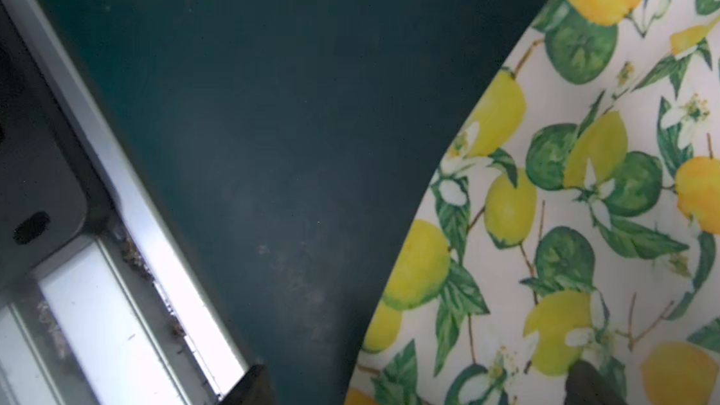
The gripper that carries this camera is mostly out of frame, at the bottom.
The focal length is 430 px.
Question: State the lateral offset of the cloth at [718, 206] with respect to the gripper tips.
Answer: Right 9.8 cm

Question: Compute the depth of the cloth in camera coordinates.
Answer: Approx. 13.7 cm

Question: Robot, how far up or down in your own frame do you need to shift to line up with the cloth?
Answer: Up 0.9 cm

